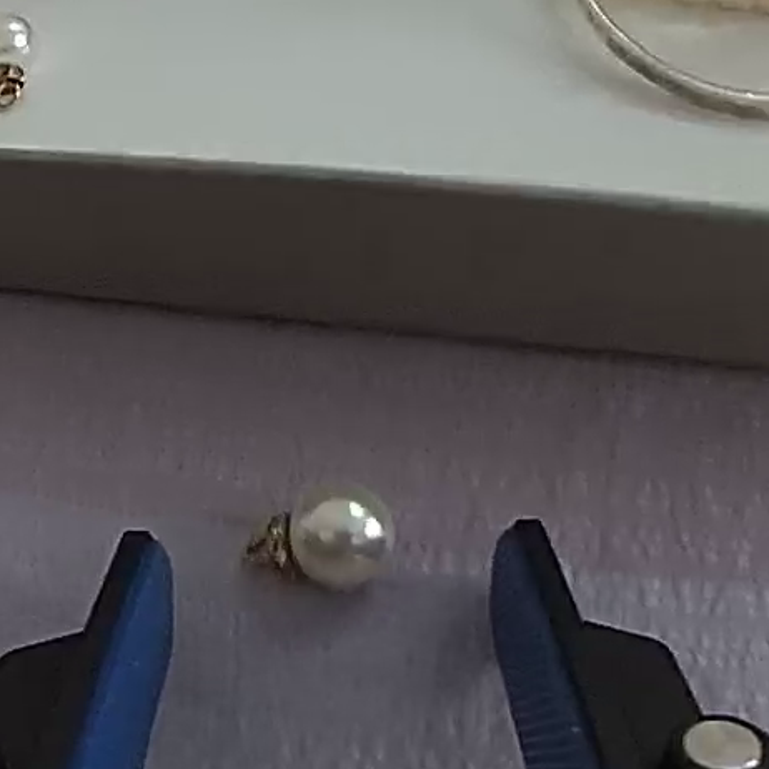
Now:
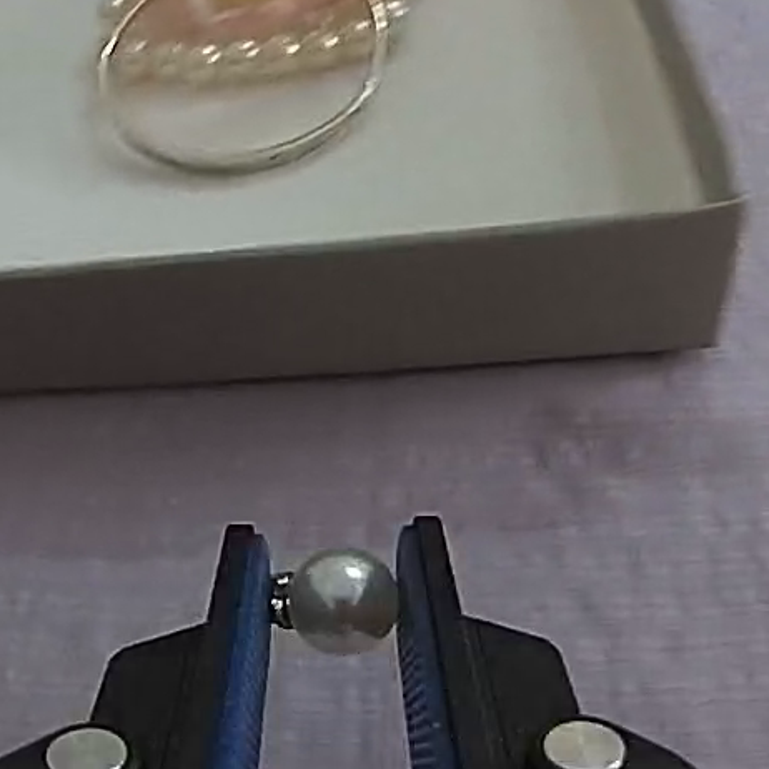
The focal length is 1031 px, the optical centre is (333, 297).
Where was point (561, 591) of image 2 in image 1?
out of view
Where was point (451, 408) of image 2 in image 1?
out of view
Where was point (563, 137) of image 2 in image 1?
out of view
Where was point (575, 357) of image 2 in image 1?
out of view
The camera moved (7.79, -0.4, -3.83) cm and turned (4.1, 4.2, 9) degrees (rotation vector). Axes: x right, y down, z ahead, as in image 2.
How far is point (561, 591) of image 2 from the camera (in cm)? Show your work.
In image 1: out of view, so can't triangulate
Estimated depth ≈ 15.0 cm
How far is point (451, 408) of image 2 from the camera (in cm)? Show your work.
In image 1: out of view, so can't triangulate
Estimated depth ≈ 17.5 cm
